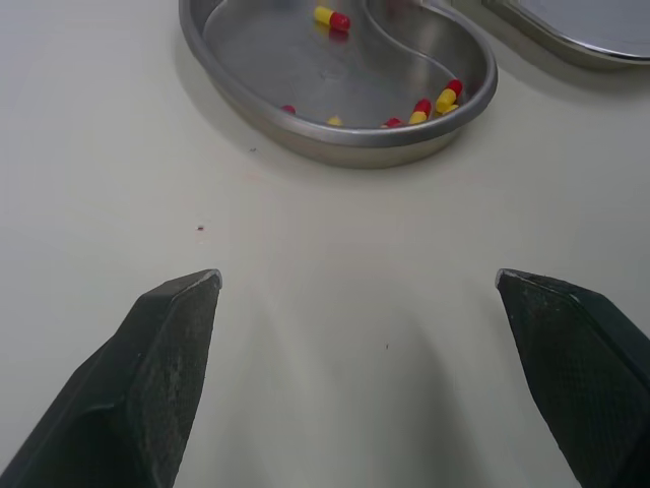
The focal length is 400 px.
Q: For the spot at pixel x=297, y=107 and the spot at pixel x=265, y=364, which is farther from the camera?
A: the spot at pixel x=297, y=107
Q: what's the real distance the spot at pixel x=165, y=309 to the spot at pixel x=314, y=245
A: ~8.1 centimeters
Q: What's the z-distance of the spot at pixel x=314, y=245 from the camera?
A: ~14.8 centimeters
